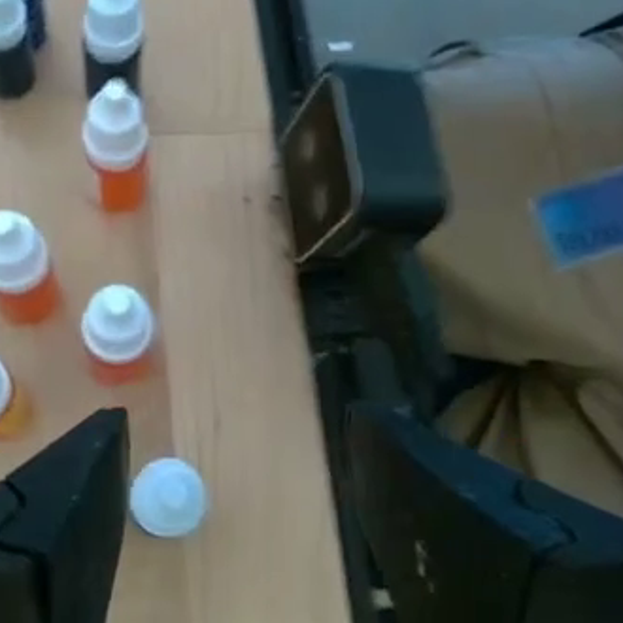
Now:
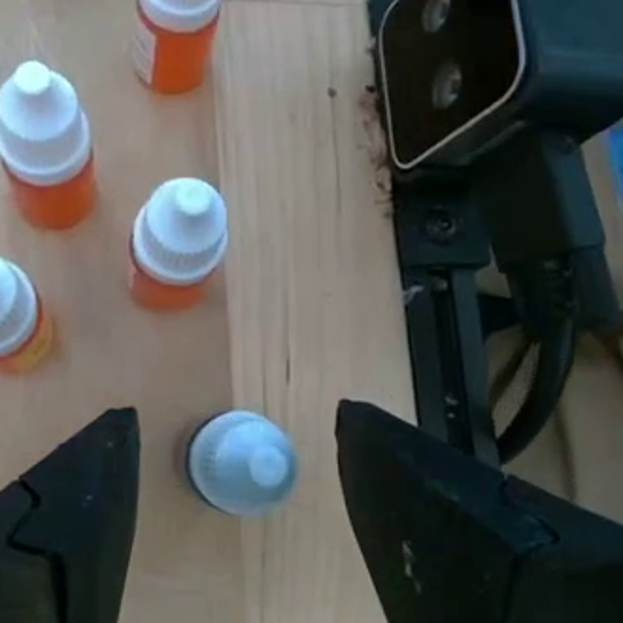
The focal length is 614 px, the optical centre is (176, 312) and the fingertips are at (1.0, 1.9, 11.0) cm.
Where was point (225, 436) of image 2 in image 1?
[157, 480]
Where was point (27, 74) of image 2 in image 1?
out of view
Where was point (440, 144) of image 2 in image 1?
[318, 245]
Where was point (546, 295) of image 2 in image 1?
[407, 357]
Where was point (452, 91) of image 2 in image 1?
[323, 205]
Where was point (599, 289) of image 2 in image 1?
[429, 354]
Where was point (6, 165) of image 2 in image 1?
out of view
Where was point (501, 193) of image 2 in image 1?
[366, 279]
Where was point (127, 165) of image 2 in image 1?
[83, 269]
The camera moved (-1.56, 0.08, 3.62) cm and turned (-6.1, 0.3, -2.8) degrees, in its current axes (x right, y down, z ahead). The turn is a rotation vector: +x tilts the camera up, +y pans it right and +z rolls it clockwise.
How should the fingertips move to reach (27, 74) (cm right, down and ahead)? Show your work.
Match in image 1: out of view, so can't triangulate
Depth ≈ 9.8 cm
Right of the camera = (x - centre x) × depth / focal length = (27 - 176) × 9.8 / 614 = -2.4 cm
Down from the camera = (y - centre y) × depth / focal length = (74 - 312) × 9.8 / 614 = -3.8 cm
Offset = (right, down, depth) - fingertips = (-2.4, -3.8, 9.8) - (1.0, 1.9, 11.0) = (-3.4, -5.7, -1.2) cm
Between the fingers? no
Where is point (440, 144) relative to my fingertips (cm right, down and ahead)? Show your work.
Match in image 1: (318, 245)
Lens distortion: small
Corrected for the turn = (318, 245) rotated by (6.1, -0.3, 2.8) degrees = (322, 185)
Shift in x = 322 - 440 = -118 px
Pixels from centre = 322 - 176 = 146 px
Depth = (focal length × move right - pixels from centre × move ahead) / shift = (614 × (-1.56) - 146 × 3.62) / (-118) = (-957.84 - 528.52) / (-118) = -1486.36 / (-118) = 12.6 cm
Right of the camera = (x - centre x) × depth / focal length = (440 - 176) × 12.6 / 614 = 5.4 cm
Down from the camera = (y - centre y) × depth / focal length = (144 - 312) × 12.6 / 614 = -3.4 cm
Offset = (right, down, depth) - fingertips = (5.4, -3.4, 12.6) - (1.0, 1.9, 11.0) = (4.4, -5.3, 1.6) cm
Between the fingers? no
